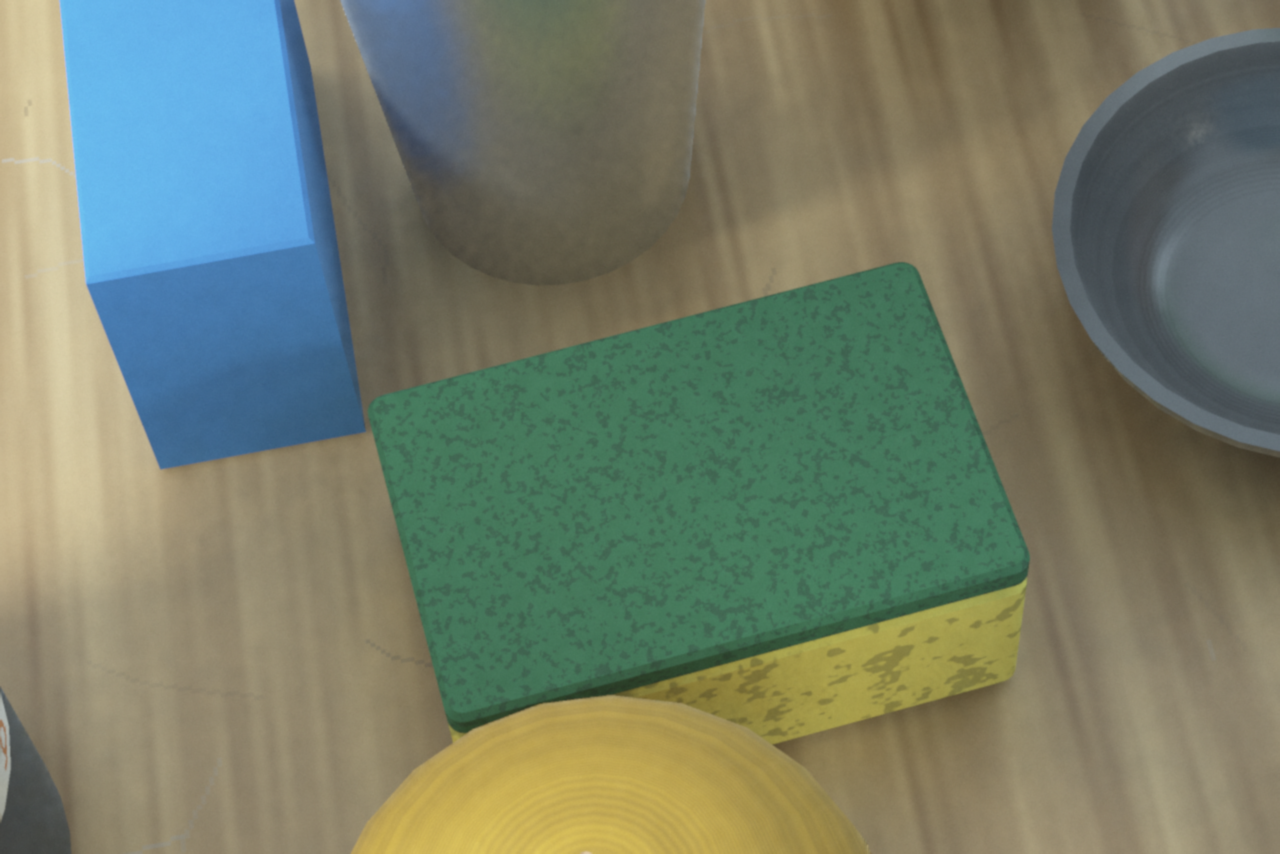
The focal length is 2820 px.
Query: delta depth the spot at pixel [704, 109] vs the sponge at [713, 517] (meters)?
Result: 0.090
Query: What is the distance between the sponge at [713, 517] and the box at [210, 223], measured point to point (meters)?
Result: 0.091
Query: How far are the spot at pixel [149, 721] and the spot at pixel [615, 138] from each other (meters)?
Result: 0.122
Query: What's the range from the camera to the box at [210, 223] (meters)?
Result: 0.438
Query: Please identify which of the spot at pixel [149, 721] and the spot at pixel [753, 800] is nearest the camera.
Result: spot at pixel [753, 800]
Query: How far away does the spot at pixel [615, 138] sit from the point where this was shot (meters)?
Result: 0.462
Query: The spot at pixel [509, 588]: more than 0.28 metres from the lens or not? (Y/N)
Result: Y
